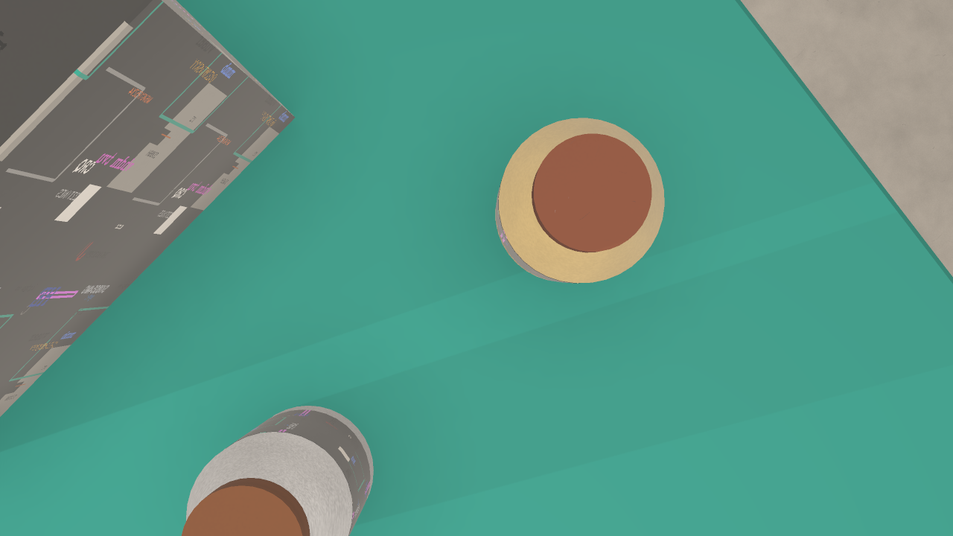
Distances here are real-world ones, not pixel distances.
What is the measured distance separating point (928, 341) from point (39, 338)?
29.0cm

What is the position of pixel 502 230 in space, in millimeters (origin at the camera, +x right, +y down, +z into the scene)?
(8, -11, 405)

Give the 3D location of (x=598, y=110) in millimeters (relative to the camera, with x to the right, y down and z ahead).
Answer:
(41, -53, 464)

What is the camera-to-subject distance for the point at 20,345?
0.404m

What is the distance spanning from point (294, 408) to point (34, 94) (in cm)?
21.3

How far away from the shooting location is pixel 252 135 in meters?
0.430

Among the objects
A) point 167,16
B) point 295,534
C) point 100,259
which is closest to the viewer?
point 167,16

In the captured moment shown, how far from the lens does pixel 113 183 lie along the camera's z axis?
0.344 metres

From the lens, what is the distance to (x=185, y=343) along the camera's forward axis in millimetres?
464

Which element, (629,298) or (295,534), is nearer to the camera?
(295,534)

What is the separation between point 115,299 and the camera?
46.2 centimetres

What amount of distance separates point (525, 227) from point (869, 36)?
1043 mm

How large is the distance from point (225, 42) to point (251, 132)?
53 mm

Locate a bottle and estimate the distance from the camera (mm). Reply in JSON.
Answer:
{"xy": [579, 202], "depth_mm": 347}

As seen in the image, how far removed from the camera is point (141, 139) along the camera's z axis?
1.092ft

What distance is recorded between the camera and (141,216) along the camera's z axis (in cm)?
39.7

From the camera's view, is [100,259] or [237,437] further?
[237,437]

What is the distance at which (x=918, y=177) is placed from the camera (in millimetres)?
1323
